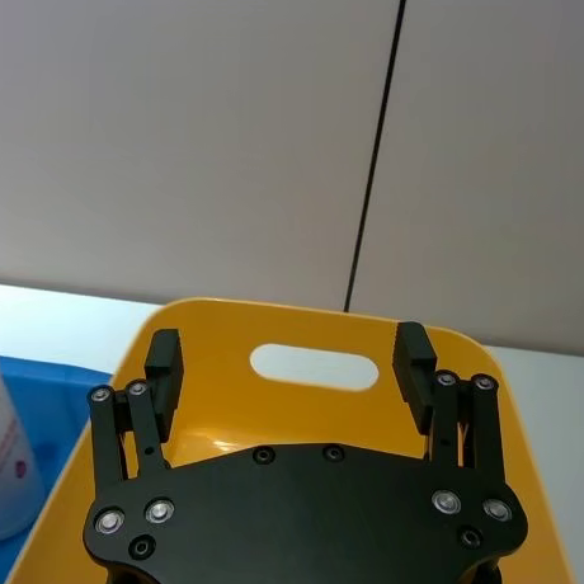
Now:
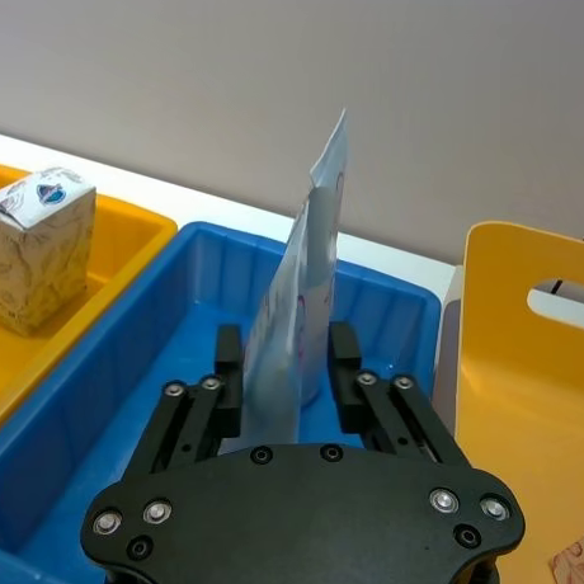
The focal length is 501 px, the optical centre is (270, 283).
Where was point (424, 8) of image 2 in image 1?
[114, 66]
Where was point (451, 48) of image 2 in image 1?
[155, 103]
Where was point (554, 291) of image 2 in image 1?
hidden
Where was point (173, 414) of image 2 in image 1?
on the gripper
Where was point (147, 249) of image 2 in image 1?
out of view
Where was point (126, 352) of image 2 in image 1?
out of view
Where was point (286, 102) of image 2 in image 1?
[16, 174]
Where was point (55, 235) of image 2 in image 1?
out of view
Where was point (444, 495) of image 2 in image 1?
on the gripper
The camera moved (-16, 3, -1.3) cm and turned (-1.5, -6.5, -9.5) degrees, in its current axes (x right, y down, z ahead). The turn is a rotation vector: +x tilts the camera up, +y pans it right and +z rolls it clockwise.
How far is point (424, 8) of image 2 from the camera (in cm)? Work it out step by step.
In image 1: (114, 66)
Lens distortion: small
With the camera's turn undone = (114, 66) rotated by (1.5, 6.5, 9.5) degrees = (211, 38)
Parallax in x = 211 − 424 = -213 px
Pixels from centre = 211 − 270 = -59 px
Depth = (focal length × move right − pixels from centre × move ahead) / parallax = (501 × (-16) − (-59) × (-1.3)) / (-213) = (-8016 − 76.7) / (-213) = -8092.7 / (-213) = 38.0 cm
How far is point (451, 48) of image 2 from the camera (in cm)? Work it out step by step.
In image 1: (155, 103)
Lens distortion: small
With the camera's turn undone = (155, 103) rotated by (1.5, 6.5, 9.5) degrees = (244, 79)
Parallax in x = 244 − 451 = -207 px
Pixels from centre = 244 − 270 = -26 px
Depth = (focal length × move right − pixels from centre × move ahead) / parallax = (501 × (-16) − (-26) × (-1.3)) / (-207) = (-8016 − 33.8) / (-207) = -8049.8 / (-207) = 38.9 cm
